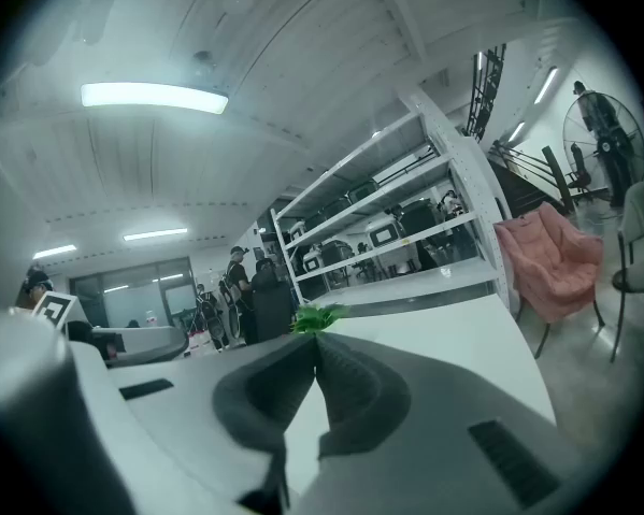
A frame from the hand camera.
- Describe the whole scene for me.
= This is a wide-angle view of a bright indoor workspace with a pale ceiling and long lights. The gripper points over a white surface towards some green leaves, with metal shelving behind them. People are standing in the background on the left, and a pink chair and a large fan are on the right.
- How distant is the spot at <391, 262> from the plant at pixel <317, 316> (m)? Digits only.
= 2.68
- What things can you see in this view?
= I can see a gripper, a green plant, a white surface, metal shelves, a pink chair, a large fan, ceiling lights and some people.
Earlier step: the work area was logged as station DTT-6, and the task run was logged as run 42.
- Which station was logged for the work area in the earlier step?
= The work area was logged as station DTT-6.
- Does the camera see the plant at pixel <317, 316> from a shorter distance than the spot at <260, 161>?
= yes
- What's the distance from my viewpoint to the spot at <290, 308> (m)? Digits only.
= 1.00
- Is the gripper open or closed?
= The gripper's dark fingers look closed or nearly closed, with their tips together.
